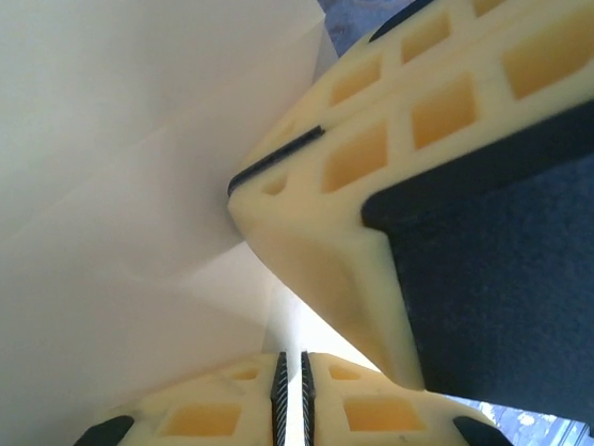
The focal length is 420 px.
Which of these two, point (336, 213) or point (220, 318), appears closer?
point (336, 213)

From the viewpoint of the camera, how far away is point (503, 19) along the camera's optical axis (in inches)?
1.91

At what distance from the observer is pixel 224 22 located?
0.07 metres

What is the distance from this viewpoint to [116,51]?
0.06m

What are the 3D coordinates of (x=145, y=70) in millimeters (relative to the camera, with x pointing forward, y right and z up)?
(64, -24, 24)

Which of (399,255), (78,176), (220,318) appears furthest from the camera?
(220,318)

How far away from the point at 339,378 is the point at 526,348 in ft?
0.13

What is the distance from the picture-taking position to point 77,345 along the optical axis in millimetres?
66

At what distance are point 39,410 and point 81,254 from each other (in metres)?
0.03

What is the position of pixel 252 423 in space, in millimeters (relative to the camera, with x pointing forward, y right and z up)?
(61, -7, -29)

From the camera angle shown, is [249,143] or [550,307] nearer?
[550,307]

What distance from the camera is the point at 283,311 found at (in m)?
0.09

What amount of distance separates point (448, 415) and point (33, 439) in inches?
2.52

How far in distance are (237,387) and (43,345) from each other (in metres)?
0.03

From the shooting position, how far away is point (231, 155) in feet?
0.25

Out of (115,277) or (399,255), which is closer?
(399,255)

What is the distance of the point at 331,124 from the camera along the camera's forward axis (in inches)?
2.42

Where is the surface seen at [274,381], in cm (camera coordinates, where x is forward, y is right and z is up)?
(7.5, -0.4, -2.8)

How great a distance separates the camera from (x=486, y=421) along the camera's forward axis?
6.2cm

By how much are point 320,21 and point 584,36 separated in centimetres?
5.3

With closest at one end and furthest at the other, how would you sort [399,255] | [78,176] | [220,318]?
[399,255]
[78,176]
[220,318]

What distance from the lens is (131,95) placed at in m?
0.06
